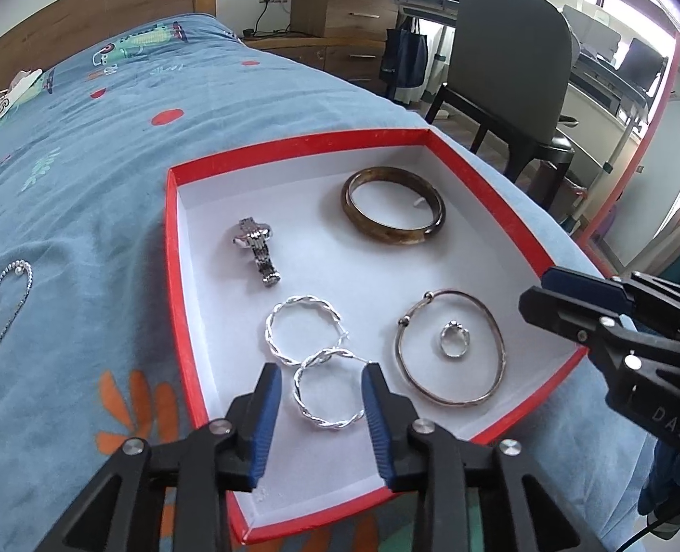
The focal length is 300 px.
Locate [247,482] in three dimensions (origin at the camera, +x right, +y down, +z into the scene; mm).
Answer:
(-23, 53, 59)

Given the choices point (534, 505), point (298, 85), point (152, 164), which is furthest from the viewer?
point (298, 85)

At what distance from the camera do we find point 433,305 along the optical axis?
6.57 inches

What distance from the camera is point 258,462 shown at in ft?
0.220

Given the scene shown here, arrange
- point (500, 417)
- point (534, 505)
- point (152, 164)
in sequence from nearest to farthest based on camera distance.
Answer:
1. point (534, 505)
2. point (500, 417)
3. point (152, 164)

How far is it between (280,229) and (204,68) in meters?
0.536

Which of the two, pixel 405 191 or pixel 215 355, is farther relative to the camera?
pixel 405 191

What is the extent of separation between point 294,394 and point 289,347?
25mm

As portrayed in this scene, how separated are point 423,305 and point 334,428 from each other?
0.083m

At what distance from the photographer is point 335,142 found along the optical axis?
0.201 m

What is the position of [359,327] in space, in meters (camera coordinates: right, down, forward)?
(0.011, 0.027, 0.154)

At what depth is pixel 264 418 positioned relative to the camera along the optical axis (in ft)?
0.266

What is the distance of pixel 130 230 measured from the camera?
0.560 feet

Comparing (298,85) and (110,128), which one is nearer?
(110,128)

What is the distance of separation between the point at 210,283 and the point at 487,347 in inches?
6.52

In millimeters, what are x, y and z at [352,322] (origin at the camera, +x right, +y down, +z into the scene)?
(7, 25, 156)

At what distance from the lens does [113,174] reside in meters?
0.207

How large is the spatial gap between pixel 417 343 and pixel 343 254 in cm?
6.9

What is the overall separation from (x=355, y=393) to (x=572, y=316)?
4.29 inches

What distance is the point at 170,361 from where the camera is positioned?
0.123m

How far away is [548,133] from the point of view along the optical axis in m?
0.621

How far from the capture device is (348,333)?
151 millimetres

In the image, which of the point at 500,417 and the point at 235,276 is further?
the point at 235,276
